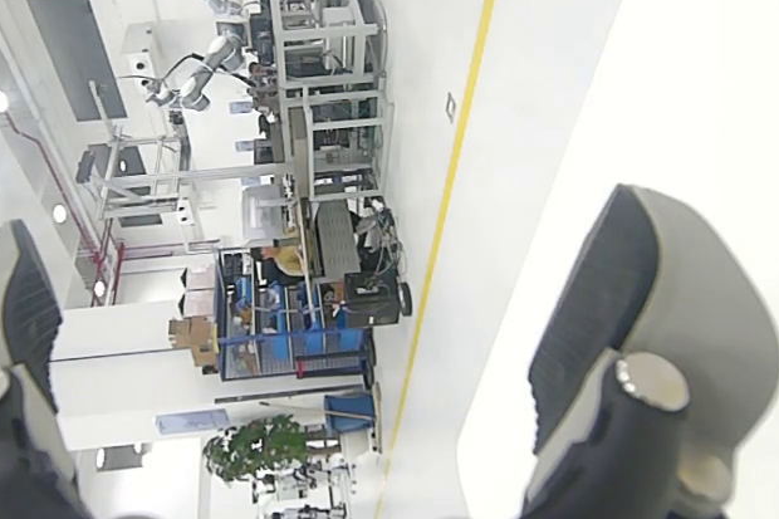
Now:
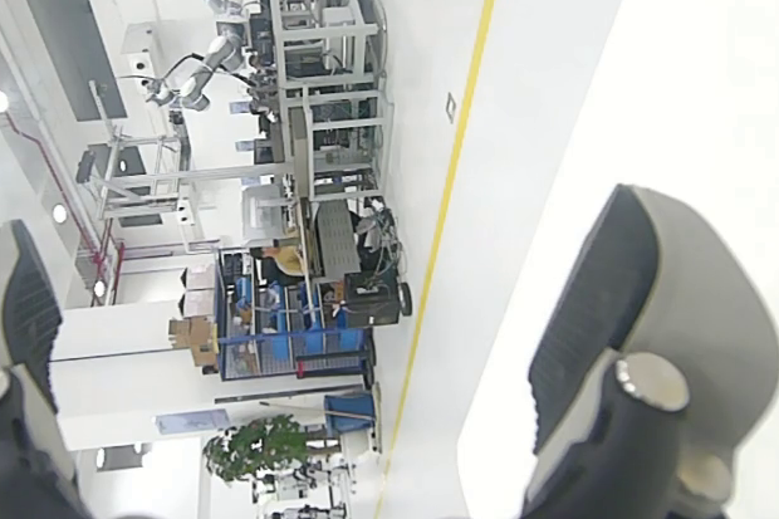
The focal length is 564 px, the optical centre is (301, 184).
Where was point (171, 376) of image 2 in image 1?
[171, 376]
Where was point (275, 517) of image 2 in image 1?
[275, 517]
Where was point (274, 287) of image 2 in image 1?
[274, 287]
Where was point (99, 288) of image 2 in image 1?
[99, 288]
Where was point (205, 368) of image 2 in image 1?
[205, 368]
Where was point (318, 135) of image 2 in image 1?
[318, 135]
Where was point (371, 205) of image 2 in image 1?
[371, 205]
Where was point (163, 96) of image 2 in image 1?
[163, 96]
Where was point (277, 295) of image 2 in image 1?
[276, 296]
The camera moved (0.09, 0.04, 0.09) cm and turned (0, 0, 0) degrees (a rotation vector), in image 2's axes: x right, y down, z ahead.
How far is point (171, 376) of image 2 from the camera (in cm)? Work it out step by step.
In image 1: (171, 376)
Lens distortion: small
With the camera's turn undone = (171, 376) rotated by (0, 0, 0) degrees = (171, 376)
Shift in x = 171 − 171 = 0 px, too small to triangulate
Depth by eye ≈ 608.0 cm
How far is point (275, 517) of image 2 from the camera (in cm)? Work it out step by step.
In image 1: (275, 517)
Lens distortion: small
With the camera's turn undone = (275, 517) rotated by (0, 0, 0) degrees = (275, 517)
Shift in x = 275 − 275 = 0 px, too small to triangulate
Depth by eye ≈ 704.9 cm
